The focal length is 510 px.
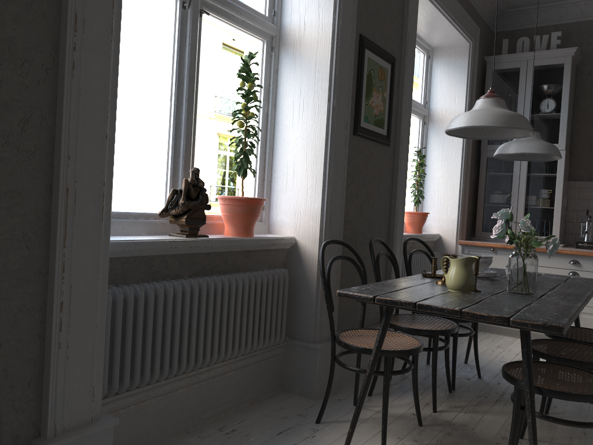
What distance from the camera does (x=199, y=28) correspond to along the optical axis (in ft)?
8.41

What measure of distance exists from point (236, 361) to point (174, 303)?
595 mm

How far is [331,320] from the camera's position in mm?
2551

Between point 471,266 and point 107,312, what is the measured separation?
5.15 feet

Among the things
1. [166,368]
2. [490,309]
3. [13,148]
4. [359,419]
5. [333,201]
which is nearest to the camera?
[13,148]

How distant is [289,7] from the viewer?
9.93ft

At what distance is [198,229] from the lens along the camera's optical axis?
2.42 meters

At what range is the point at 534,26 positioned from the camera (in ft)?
17.9

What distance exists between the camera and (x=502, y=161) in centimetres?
523

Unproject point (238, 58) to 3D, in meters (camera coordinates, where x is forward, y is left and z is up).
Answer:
(8.01, 1.25, 2.56)

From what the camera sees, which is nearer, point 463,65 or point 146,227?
point 146,227

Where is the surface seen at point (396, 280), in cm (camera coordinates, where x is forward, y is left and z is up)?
(265, -40, -30)

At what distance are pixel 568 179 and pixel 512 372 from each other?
3723mm

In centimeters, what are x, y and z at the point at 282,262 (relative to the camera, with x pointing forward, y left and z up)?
(299, 21, -23)

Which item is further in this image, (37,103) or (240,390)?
(240,390)

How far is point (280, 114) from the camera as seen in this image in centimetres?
305

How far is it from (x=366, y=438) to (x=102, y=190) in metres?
1.65

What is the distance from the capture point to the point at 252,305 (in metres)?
2.61

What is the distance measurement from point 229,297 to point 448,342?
1354 mm

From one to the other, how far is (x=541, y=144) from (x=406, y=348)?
1406mm

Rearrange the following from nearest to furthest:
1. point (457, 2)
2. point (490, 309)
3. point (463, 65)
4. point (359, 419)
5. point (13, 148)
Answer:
point (13, 148)
point (490, 309)
point (359, 419)
point (457, 2)
point (463, 65)

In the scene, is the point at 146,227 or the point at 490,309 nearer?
the point at 490,309

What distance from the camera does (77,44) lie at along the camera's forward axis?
1.59 metres
